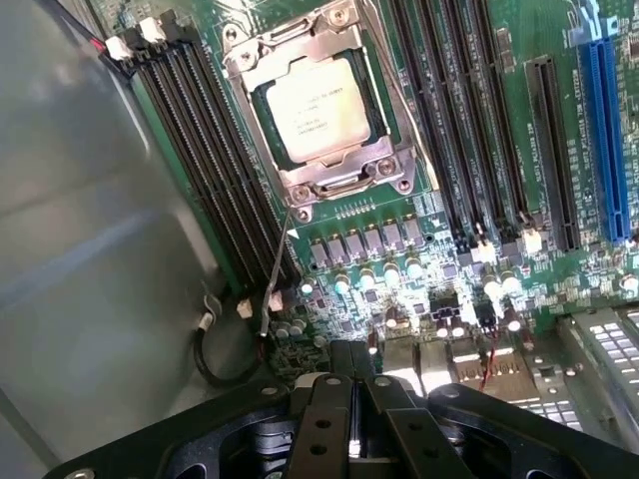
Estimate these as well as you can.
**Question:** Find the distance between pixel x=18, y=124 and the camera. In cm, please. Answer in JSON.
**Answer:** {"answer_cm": 15}

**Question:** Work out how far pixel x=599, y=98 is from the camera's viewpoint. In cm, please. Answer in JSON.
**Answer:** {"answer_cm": 16}

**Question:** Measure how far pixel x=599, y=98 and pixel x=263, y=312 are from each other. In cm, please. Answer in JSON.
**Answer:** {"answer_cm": 19}

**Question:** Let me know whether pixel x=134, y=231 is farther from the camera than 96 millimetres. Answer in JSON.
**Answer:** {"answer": true}

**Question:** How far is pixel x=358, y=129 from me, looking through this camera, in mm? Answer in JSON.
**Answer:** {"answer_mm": 185}

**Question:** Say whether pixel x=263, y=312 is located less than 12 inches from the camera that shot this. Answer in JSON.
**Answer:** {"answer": true}

